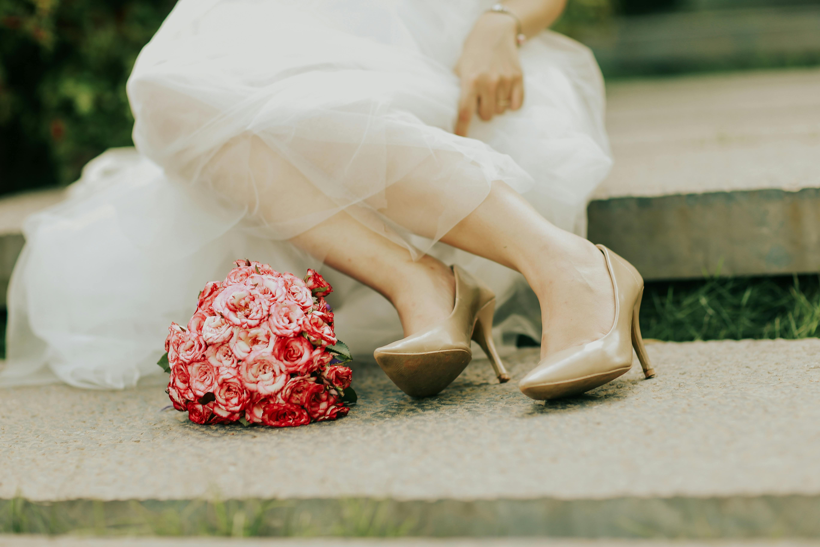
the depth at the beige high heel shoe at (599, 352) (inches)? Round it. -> 42 inches.
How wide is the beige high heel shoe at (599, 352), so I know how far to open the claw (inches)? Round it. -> 3 inches.
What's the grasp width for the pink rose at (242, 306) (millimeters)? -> 61 millimeters.
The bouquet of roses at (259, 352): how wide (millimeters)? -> 215 millimeters.
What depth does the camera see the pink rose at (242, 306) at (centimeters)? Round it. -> 112 centimeters.
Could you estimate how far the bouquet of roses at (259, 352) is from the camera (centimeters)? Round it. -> 109 centimeters.
